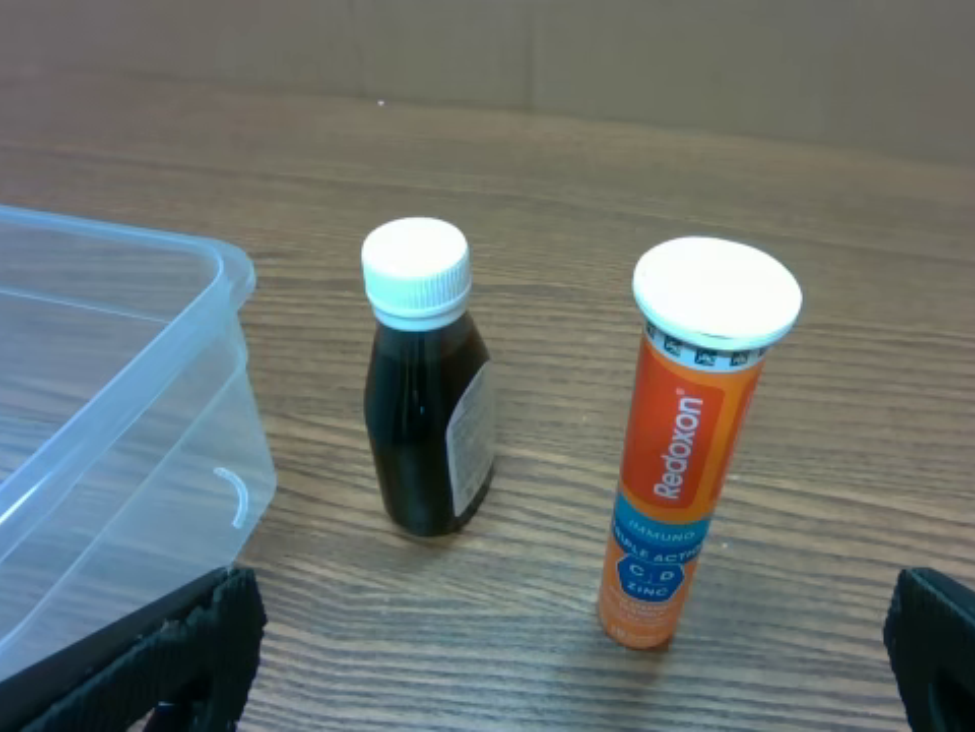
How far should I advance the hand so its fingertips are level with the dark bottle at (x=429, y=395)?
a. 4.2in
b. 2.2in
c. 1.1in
a

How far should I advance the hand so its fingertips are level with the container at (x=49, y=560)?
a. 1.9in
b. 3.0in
a

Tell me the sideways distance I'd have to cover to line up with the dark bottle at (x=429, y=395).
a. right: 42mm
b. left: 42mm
b

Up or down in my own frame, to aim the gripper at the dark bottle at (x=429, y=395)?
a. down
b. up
a

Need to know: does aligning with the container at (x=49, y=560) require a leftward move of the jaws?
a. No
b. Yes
b

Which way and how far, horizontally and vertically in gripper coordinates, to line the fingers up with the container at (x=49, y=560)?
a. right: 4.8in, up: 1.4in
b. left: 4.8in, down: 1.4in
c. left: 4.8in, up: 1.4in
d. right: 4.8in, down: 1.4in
b

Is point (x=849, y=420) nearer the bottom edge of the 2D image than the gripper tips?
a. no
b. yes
a

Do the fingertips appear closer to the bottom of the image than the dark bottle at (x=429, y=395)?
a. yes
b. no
a

